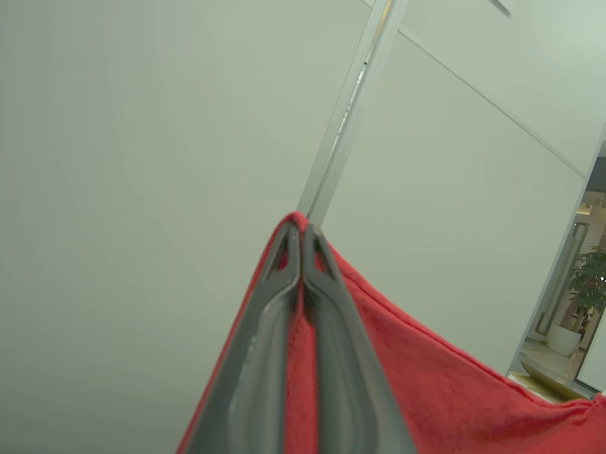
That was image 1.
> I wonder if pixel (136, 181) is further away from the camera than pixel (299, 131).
no
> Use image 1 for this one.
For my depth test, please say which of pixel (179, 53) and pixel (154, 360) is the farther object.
pixel (154, 360)
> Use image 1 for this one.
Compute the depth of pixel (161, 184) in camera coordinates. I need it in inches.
about 18.1 inches
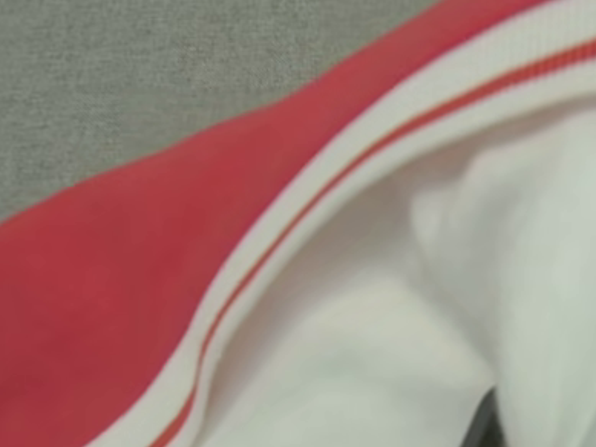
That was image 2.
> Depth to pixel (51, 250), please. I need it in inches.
about 8.6 inches
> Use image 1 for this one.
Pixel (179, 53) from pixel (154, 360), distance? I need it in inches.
about 19.4 inches
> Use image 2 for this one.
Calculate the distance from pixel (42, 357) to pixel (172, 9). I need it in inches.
about 4.4 inches
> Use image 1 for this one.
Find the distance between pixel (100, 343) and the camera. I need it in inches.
about 18.6 inches
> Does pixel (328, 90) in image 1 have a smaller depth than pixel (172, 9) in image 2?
no
